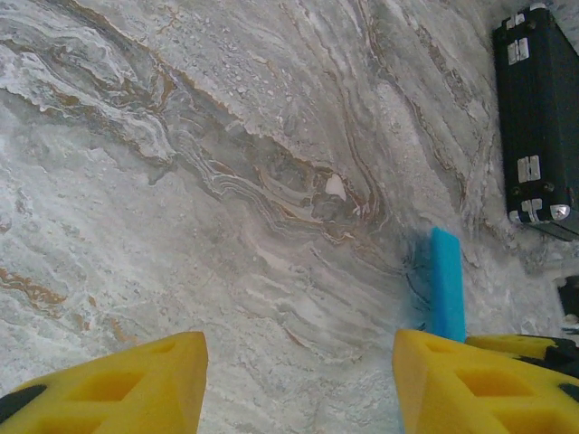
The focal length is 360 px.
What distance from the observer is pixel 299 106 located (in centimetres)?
25.5

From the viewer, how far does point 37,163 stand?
0.503ft

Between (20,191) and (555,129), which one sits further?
(555,129)

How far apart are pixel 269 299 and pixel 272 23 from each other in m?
0.19

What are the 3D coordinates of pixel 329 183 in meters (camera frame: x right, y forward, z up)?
(0.026, 0.264, 0.025)

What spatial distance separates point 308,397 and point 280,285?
74 mm

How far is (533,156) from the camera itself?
0.44 metres

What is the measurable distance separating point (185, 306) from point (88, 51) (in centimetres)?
13.5

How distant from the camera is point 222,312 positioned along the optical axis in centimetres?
19.8

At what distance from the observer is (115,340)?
0.535 feet

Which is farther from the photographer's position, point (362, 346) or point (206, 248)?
point (362, 346)

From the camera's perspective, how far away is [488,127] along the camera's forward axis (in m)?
0.46

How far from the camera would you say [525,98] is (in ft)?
1.51

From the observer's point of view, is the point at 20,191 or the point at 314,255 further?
the point at 314,255

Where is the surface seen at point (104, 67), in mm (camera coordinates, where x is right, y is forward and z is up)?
(-95, 176, 75)

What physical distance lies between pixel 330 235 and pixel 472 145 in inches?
10.63

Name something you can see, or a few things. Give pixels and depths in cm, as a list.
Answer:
- paper (444, 281): 30.8 cm
- case (541, 118): 44.2 cm

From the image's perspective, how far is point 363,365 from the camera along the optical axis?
0.26m
